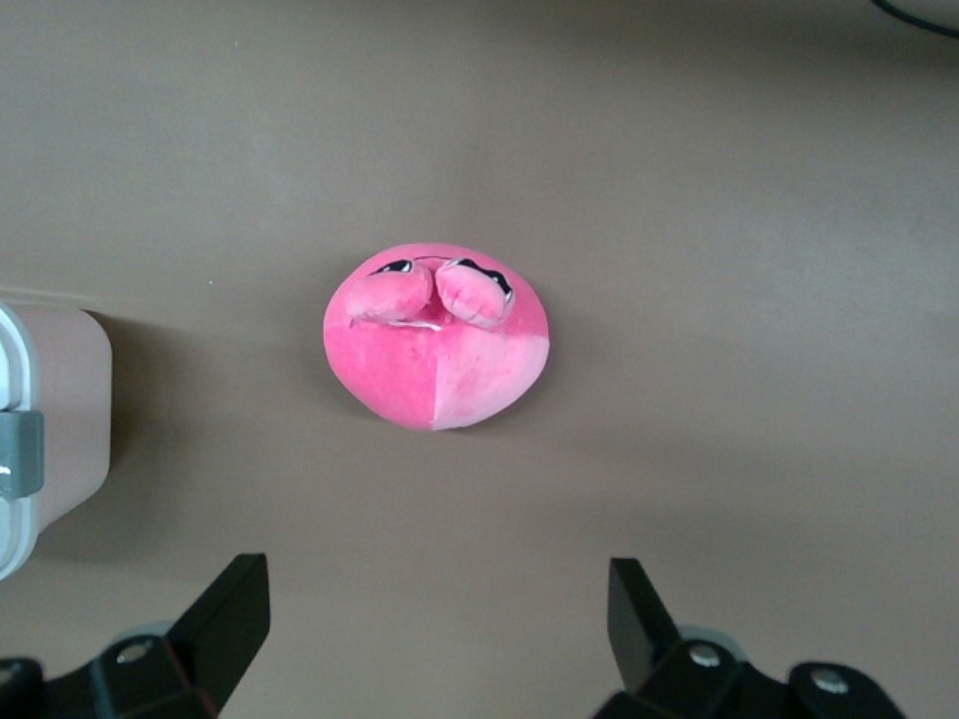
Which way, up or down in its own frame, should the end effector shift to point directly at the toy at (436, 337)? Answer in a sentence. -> It's up in the gripper's frame.
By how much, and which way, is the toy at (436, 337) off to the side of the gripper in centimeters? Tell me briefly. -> 2.0 centimetres to the left or so.
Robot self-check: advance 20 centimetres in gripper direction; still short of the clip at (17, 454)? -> Yes
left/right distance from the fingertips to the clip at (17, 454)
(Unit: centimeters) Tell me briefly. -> 31.2 centimetres to the left.
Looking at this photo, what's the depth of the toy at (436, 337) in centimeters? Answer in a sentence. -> It's 42.1 centimetres away.
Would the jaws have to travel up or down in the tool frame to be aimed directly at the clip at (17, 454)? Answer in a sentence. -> It's down.
